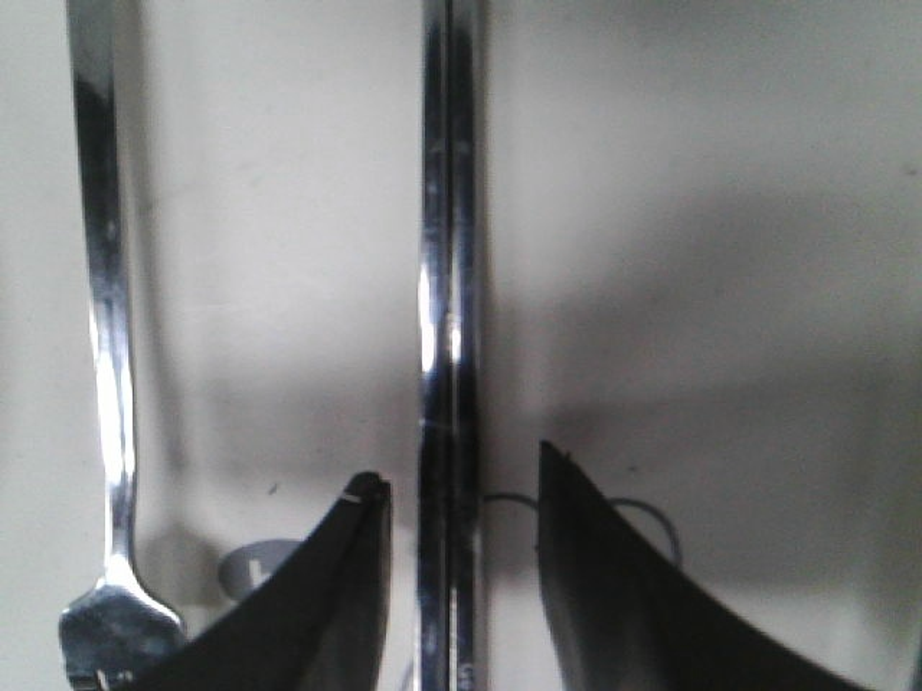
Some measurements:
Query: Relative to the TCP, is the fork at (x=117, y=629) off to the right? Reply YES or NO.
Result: NO
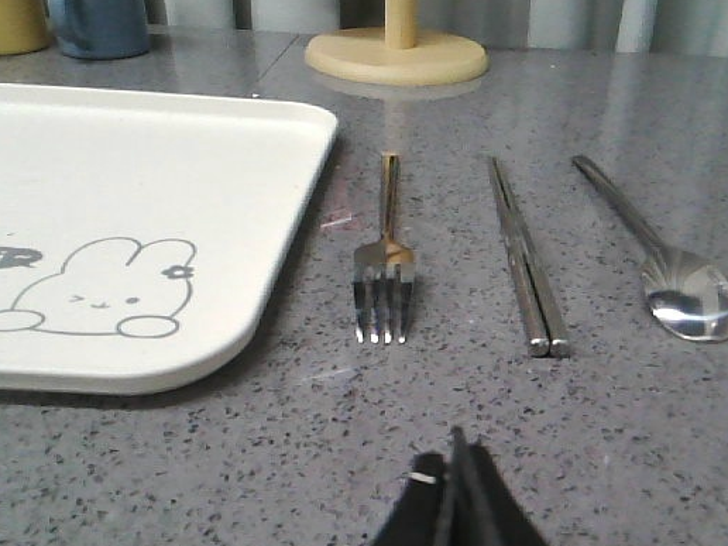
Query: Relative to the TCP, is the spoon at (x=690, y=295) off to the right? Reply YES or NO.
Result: YES
